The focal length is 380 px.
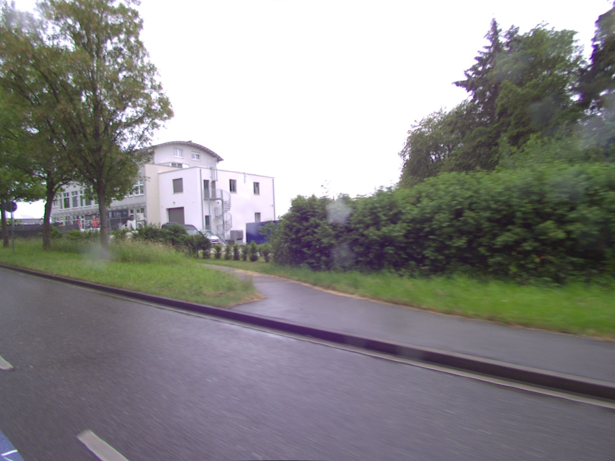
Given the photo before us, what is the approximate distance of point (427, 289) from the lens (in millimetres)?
7101

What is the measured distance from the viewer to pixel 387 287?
7784 millimetres

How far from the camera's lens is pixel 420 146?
57.1m

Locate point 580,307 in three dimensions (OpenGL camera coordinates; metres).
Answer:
(3.79, -1.05, -5.61)

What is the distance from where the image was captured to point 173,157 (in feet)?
192

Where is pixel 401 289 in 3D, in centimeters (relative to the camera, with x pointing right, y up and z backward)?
(175, -106, -728)

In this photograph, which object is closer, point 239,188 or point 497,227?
point 497,227

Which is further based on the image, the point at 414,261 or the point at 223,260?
the point at 223,260

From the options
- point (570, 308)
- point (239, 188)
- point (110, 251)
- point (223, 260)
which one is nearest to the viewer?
point (570, 308)

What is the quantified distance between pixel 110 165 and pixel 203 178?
2894 centimetres

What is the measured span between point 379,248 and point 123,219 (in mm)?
45530

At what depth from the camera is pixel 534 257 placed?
29.3 feet

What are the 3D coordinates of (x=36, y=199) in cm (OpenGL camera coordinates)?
(-2195, 248, -2964)

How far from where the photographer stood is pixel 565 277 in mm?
8843

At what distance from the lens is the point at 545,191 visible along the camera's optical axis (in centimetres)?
852

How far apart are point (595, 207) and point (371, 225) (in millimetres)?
4741

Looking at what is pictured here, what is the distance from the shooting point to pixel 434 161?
57.7 m

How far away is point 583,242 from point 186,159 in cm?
5926

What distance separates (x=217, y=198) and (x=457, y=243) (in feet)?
136

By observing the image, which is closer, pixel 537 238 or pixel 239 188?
pixel 537 238

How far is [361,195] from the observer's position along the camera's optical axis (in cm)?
1336

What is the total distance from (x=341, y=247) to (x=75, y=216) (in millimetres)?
57314

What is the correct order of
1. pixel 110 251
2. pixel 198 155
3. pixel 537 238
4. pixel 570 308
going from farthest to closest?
pixel 198 155 > pixel 110 251 > pixel 537 238 > pixel 570 308
